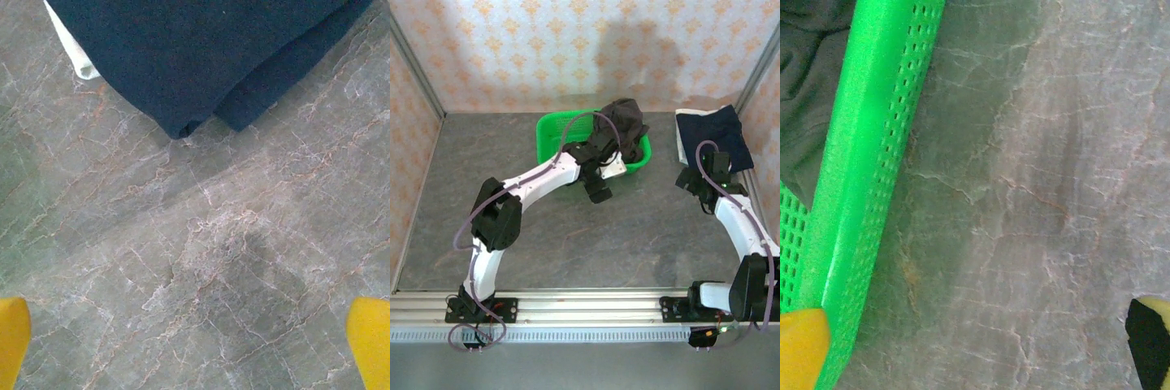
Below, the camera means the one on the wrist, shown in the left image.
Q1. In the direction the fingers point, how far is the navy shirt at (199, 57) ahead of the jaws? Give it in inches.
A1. Looks like 3.9 in.

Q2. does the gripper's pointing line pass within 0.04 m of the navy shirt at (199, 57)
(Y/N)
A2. N.

